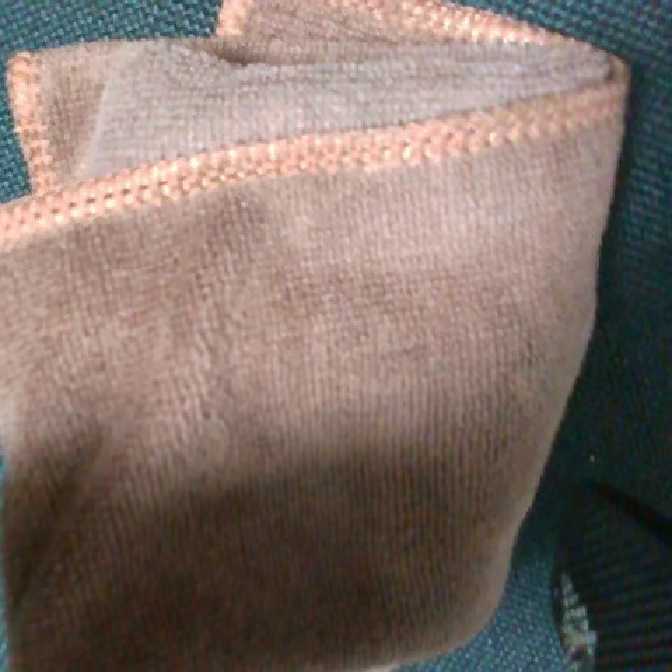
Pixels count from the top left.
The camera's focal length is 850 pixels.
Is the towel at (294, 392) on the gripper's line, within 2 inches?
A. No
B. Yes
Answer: B
